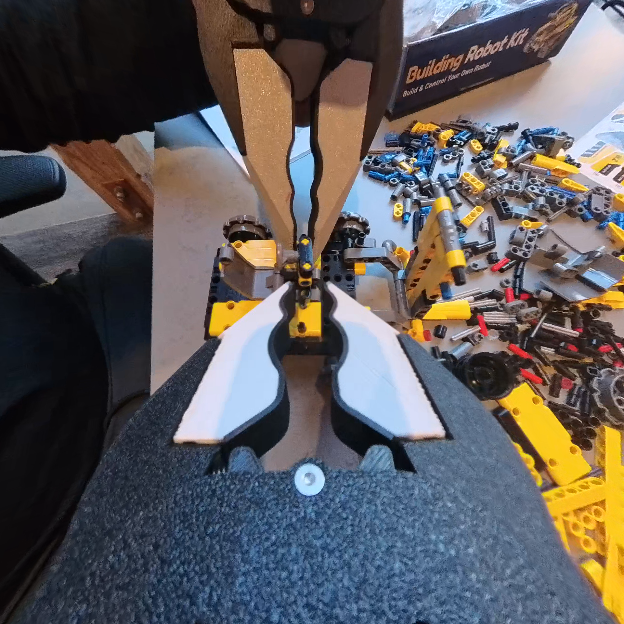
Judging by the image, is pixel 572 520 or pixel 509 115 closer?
pixel 572 520

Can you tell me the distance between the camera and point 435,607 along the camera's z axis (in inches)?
1.48

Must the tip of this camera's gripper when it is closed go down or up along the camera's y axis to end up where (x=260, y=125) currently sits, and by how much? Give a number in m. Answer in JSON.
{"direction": "up", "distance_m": 0.077}

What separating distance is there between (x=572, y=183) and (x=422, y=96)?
0.545 feet

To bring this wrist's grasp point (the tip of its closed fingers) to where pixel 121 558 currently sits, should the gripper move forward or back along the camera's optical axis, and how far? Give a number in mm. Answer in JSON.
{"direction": "back", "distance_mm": 111}

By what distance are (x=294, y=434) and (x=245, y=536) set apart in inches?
5.67

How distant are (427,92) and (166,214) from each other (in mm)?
293

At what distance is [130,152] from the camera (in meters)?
0.91

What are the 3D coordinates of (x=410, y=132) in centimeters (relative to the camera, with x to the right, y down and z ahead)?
(10.2, -18.5, 27.0)

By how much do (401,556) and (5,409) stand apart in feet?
0.97

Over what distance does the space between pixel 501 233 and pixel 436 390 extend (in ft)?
0.72

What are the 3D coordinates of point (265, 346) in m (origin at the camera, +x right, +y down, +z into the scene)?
(-0.016, 0.012, 0.091)

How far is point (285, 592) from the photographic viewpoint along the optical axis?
0.127ft

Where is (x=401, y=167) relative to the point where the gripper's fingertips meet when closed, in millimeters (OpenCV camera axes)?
(88, -127, 102)

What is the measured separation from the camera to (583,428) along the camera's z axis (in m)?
0.17

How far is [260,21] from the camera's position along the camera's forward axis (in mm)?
114

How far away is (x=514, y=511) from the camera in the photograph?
51 millimetres

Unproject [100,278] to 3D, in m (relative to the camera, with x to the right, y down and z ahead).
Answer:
(-0.276, -0.044, 0.341)

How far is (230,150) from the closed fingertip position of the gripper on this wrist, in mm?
221

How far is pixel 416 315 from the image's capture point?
7.13 inches

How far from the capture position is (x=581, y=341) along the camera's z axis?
18.2cm

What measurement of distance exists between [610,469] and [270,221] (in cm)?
25.1

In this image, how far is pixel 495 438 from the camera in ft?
0.21

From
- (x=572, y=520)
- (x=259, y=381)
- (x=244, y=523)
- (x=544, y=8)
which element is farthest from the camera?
(x=544, y=8)

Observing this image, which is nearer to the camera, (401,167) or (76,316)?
(401,167)

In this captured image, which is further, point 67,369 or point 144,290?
point 144,290

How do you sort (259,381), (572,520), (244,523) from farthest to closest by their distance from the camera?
(572,520), (259,381), (244,523)
